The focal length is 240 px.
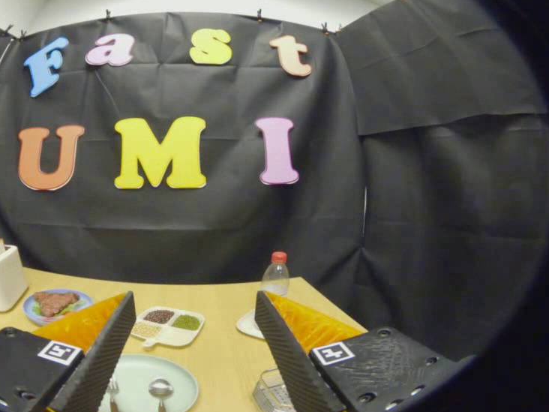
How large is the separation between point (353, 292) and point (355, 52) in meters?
1.363

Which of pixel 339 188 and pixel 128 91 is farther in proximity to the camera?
pixel 339 188

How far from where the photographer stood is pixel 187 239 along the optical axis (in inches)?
33.32

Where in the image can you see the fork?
[114,408]

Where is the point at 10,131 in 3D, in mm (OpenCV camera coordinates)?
(-1059, -347, 487)

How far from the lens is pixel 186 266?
84.7cm

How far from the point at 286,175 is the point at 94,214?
2.535 ft

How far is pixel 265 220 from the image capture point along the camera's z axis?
0.960 m

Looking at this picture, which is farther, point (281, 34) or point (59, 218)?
point (281, 34)

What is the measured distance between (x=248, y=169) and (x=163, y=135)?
0.361 metres

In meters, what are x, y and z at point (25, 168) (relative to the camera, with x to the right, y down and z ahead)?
(-0.955, -0.154, 0.552)

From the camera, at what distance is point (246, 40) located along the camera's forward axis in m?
0.874

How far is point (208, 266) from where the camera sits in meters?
0.878

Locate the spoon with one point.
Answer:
[162,404]

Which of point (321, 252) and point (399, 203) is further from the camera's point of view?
point (321, 252)

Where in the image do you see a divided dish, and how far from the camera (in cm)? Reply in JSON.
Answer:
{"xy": [168, 325], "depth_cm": 45.5}

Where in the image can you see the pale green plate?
[175, 371]

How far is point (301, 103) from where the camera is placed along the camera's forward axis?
3.229 feet

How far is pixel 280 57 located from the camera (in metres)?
0.940

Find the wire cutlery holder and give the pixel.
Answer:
(272, 393)

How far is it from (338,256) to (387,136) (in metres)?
0.631

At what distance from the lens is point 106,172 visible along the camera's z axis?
72.1cm

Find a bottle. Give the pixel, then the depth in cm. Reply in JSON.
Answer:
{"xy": [276, 274], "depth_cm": 48.2}
